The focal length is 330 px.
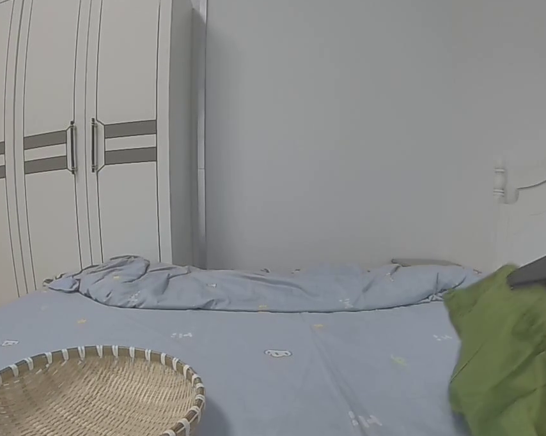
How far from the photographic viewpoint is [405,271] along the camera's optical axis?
1113mm

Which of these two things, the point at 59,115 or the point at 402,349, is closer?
the point at 402,349

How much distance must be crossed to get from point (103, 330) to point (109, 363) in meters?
0.303

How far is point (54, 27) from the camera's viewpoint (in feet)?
4.413

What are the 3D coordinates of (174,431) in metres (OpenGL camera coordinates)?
(-0.091, -0.194, -0.254)

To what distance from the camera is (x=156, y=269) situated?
1.142m

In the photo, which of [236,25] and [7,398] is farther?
[236,25]

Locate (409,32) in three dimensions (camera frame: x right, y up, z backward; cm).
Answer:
(84.1, 118.9, -195.2)

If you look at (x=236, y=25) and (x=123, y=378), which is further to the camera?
(x=236, y=25)

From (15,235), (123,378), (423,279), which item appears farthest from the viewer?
(15,235)

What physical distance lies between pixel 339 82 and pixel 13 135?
69.05 inches

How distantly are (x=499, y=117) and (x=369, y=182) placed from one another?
791 mm

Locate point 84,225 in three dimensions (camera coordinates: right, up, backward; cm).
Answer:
(-85.2, 0.1, -138.9)

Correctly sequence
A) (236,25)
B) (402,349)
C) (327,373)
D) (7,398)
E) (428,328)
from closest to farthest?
(7,398) < (327,373) < (402,349) < (428,328) < (236,25)

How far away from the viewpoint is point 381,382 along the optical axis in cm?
49.4

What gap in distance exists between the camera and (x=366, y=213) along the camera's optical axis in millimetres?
1979

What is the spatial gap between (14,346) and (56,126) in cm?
115.7

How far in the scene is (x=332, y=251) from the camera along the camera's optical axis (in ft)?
6.468

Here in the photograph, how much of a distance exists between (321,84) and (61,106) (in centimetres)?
137.5

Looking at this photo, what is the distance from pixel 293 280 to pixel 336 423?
0.638 m

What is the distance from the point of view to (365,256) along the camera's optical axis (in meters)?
1.979

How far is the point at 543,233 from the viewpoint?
115.1 cm

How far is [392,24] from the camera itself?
1.947 meters
